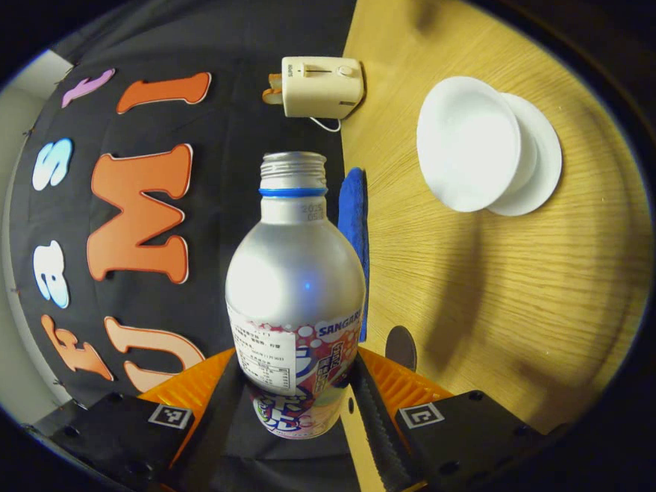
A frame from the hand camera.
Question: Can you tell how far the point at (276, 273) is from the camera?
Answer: ~8.3 cm

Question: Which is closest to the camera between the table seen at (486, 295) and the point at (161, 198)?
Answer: The table seen at (486, 295)

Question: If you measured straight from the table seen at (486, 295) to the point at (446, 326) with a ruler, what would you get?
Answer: ~6.5 cm

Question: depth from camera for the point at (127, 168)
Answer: ~43.4 cm

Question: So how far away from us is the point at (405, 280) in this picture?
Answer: ~29.5 cm

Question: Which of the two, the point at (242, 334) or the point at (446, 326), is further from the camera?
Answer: The point at (446, 326)

